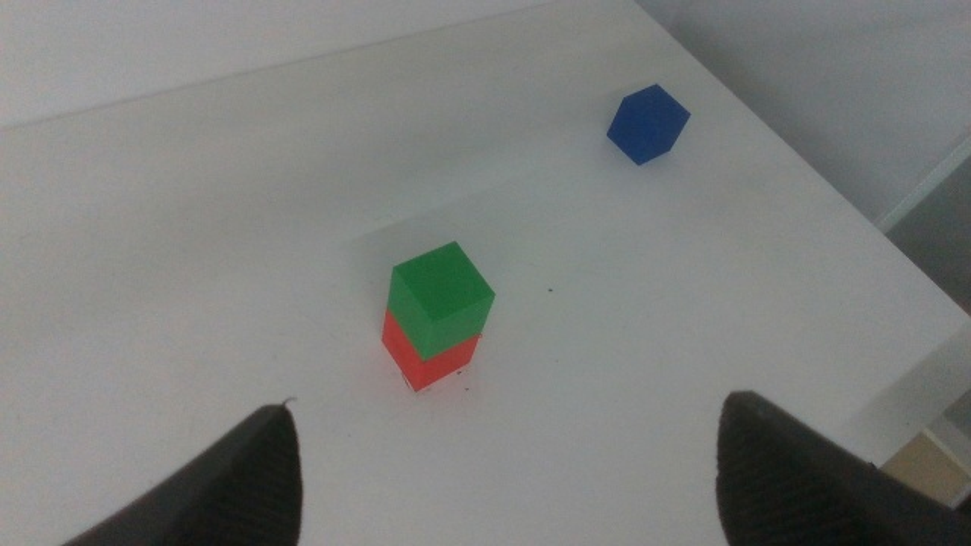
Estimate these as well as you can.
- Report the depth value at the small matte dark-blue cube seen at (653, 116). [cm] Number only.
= 66.9
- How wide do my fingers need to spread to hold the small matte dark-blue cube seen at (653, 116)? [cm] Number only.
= 6.8
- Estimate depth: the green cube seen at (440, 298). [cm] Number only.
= 44.2
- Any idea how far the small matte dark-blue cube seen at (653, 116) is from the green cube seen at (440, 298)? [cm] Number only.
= 34.2
